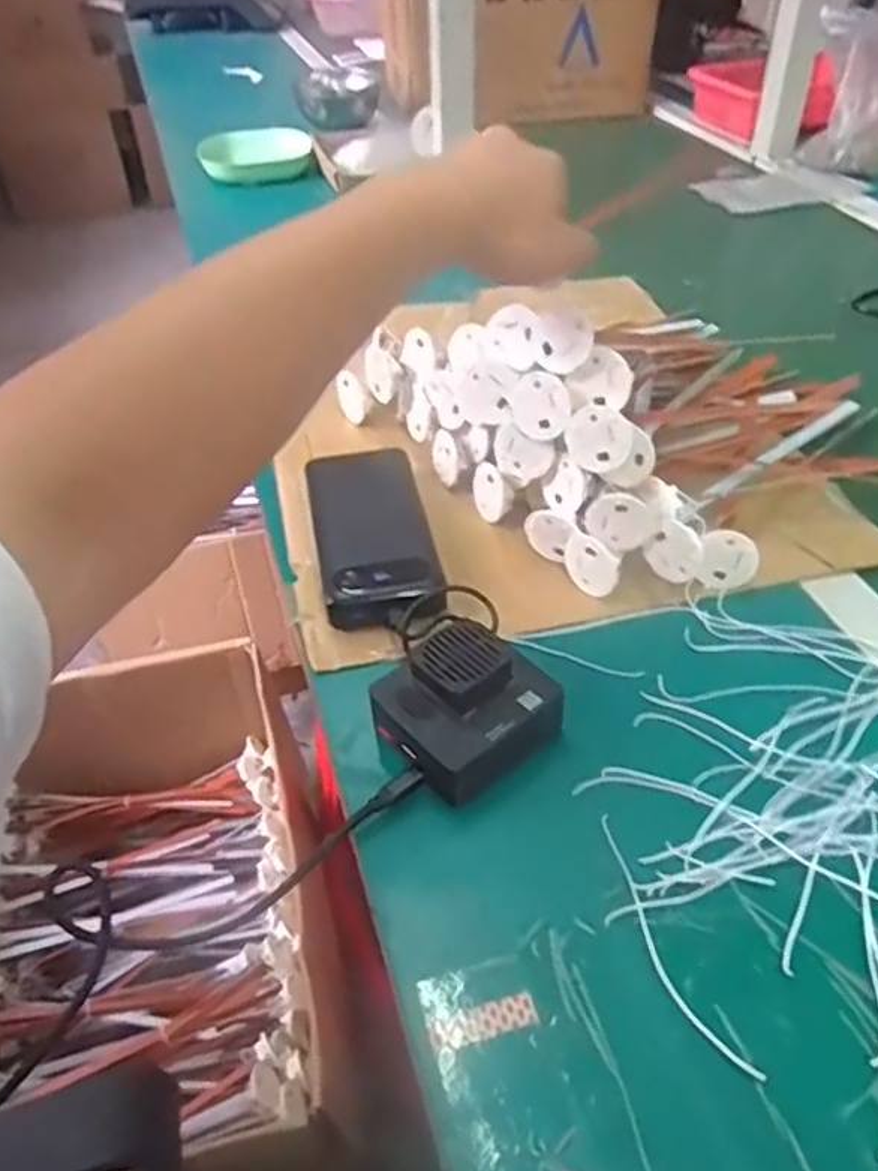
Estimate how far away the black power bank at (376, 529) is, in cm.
54.5
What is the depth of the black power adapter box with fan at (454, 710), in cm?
42.8
